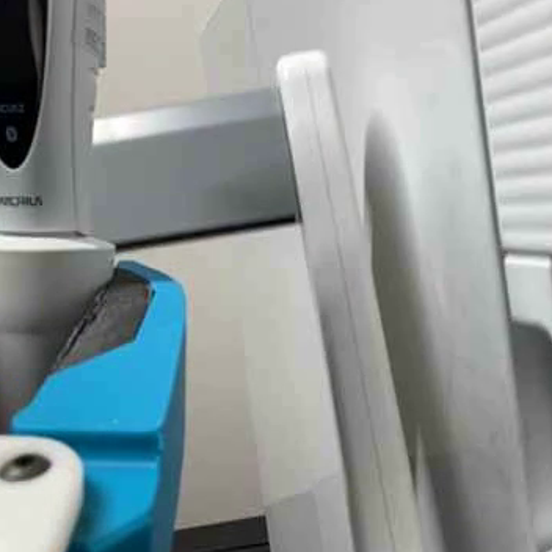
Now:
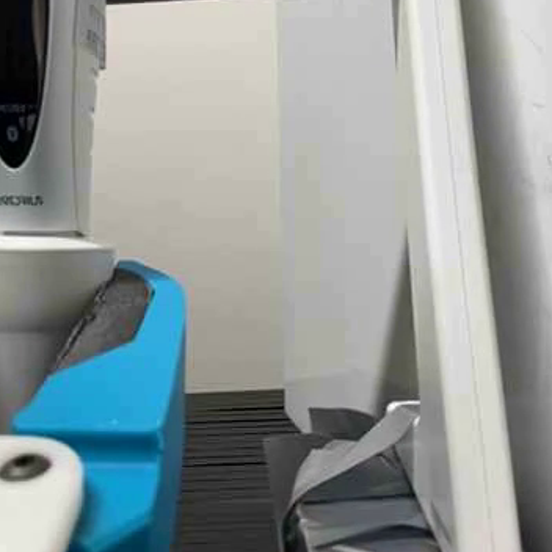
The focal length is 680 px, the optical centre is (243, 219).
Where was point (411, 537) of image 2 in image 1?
out of view
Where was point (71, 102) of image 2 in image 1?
moved
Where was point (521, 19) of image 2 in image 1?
[441, 268]
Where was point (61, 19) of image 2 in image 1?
moved
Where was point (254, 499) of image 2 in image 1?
out of view
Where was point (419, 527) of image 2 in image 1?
out of view
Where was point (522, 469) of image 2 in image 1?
out of view
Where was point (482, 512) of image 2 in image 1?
out of view
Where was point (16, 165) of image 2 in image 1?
on the gripper
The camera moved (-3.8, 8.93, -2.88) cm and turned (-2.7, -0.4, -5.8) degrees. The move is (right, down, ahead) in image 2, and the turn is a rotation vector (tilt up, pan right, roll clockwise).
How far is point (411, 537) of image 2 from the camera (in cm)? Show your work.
Match in image 1: out of view, so can't triangulate
Depth by eye: about 26.2 cm
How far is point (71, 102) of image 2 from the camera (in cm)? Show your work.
Match in image 1: it moved, so can't triangulate
Depth by eye: about 12.2 cm
